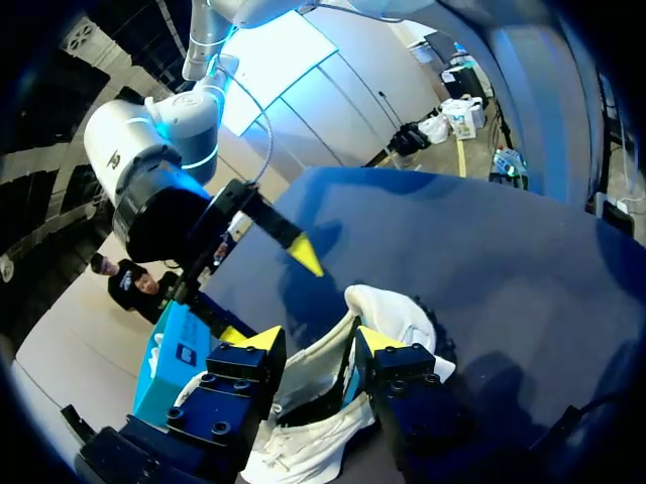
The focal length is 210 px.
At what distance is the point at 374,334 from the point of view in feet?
0.32

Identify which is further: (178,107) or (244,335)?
(178,107)

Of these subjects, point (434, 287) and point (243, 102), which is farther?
point (243, 102)

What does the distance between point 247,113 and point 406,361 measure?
180.6 centimetres

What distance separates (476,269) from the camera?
0.619 feet

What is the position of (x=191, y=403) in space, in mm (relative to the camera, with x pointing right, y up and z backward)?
(-44, -53, -47)

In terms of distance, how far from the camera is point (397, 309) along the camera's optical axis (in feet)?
0.37

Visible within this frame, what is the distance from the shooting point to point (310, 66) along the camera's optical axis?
1055mm

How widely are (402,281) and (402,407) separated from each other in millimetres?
215

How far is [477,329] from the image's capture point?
0.15m

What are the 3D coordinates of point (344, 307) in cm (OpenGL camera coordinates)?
(3.3, -8.5, -29.1)

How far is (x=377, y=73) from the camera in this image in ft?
5.45

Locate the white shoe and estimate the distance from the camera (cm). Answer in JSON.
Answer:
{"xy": [391, 309], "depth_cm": 11.2}

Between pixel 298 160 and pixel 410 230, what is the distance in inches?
75.11

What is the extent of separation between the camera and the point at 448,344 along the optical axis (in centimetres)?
16.5

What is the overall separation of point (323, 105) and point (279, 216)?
208.4 cm

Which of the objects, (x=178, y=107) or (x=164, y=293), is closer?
(x=178, y=107)

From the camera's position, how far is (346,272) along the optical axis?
33.4 centimetres
